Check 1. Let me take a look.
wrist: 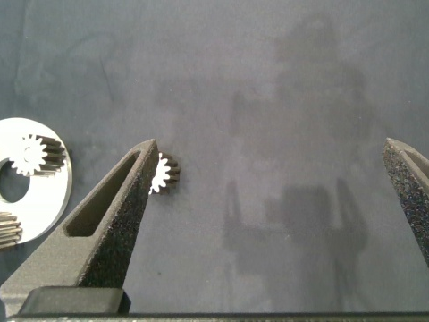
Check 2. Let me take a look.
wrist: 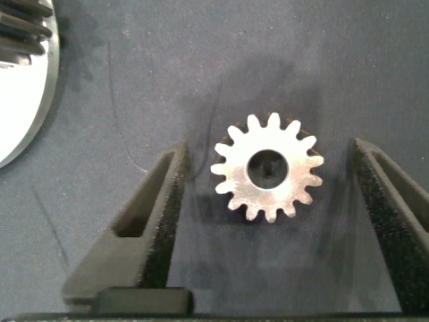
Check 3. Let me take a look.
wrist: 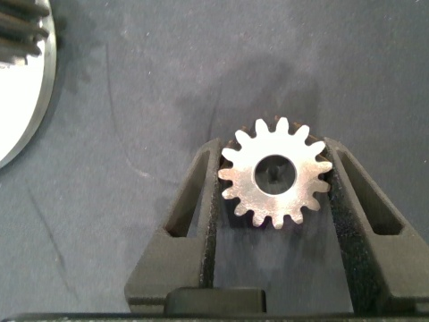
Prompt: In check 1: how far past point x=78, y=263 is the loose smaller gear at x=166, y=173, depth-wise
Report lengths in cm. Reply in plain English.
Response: My estimate is 20.3 cm.

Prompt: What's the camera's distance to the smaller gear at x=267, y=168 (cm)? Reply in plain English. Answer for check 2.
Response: It's about 12.5 cm away.

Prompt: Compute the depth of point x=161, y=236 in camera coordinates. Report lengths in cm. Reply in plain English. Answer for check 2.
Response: I'd estimate 8.5 cm.

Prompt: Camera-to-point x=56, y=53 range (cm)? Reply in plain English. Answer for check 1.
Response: 34.8 cm, roughly.

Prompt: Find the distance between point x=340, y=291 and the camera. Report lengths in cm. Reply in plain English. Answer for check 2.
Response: The camera is 13.6 cm from point x=340, y=291.

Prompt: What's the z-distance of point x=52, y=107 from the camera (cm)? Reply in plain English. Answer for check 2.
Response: About 14.0 cm from the camera.

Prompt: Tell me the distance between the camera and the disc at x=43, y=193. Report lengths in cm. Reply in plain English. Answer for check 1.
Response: 32.4 cm.

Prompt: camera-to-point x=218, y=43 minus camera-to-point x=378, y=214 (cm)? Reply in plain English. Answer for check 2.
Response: Point x=218, y=43 is farther by 3.1 cm.

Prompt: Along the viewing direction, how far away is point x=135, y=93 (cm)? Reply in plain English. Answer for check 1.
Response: Its depth is about 31.8 cm.

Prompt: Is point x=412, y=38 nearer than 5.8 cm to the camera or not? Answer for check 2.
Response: No

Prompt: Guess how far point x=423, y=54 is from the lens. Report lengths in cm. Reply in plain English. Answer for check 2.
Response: Looks like 11.2 cm.

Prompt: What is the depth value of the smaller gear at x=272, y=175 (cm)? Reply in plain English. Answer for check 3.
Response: Estimated at 11.8 cm.

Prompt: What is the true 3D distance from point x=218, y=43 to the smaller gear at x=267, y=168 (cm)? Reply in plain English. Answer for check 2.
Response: roughly 5.7 cm

